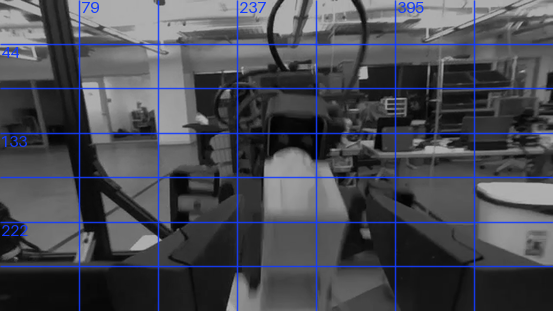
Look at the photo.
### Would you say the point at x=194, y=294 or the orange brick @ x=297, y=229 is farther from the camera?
The orange brick @ x=297, y=229

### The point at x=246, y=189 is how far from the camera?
193 mm

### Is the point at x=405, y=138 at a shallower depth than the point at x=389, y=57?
Yep

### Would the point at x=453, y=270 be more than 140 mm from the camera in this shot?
Nope

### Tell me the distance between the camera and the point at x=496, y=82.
3749 mm

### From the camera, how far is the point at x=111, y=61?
4949 mm

